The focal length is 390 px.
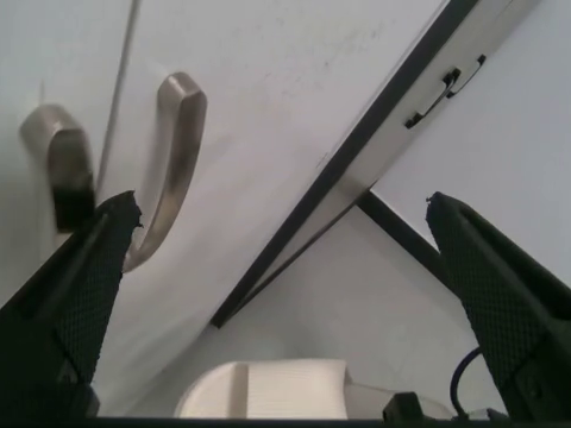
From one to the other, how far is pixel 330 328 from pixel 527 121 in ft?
2.031

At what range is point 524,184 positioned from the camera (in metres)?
0.918

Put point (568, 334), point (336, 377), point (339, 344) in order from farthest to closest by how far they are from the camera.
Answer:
point (339, 344), point (336, 377), point (568, 334)

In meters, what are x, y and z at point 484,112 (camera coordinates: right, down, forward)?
(0.438, -0.226, 0.894)

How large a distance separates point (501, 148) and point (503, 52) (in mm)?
202

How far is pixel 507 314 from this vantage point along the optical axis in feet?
0.294

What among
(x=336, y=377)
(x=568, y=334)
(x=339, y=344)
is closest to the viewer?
(x=568, y=334)

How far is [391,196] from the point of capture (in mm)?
1083

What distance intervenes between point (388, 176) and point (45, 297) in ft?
3.420

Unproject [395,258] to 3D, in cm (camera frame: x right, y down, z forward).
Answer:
(30.9, 12.8, 113.3)

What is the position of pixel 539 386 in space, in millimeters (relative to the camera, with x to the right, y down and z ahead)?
(50, 34, 80)

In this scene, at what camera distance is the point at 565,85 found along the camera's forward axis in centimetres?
80.9

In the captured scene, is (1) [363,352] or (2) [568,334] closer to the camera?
(2) [568,334]

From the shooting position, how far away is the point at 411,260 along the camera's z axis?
3.822ft

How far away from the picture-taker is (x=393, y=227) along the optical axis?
3.663 ft

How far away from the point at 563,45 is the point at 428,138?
30.0 cm

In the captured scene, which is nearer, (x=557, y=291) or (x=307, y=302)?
(x=557, y=291)

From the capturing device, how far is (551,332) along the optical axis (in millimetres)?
77

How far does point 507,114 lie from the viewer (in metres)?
0.876

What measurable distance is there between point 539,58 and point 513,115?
4.60 inches

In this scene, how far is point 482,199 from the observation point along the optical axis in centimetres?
97.2

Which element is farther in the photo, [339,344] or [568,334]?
[339,344]

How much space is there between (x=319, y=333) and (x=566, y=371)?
827 millimetres
